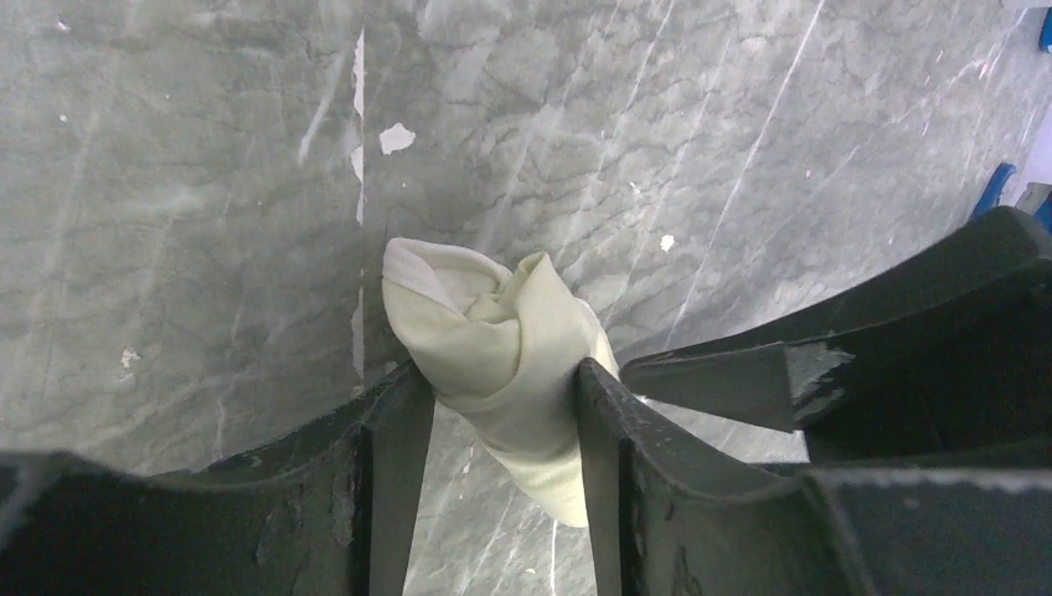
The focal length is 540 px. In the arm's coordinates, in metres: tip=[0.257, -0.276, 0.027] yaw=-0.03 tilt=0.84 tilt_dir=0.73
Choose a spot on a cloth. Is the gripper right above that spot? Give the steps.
Cloth: at (498, 332)
Going straight down, the gripper lands at: (502, 364)
Offset right in the picture ≈ -0.015 m
Offset up in the picture ≈ 0.020 m
Picture right, in the arm's axes = (cos(yaw), sin(yaw)) = (cos(-0.03), sin(-0.03)) = (1.000, -0.030)
Picture up, in the arm's axes = (-sin(yaw), cos(yaw)) = (0.030, 1.000)
Move = offset right · picture right + offset up · picture up = -0.015 · (1.000, -0.030) + 0.020 · (0.030, 1.000) = (-0.014, 0.020) m
Goal = tip + move = (0.257, -0.276) + (-0.014, 0.020) = (0.243, -0.256) m
Length of the move = √((-0.014)² + 0.020²) = 0.024 m
Lined up (within 0.02 m)? 0.024 ≥ 0.02, so no
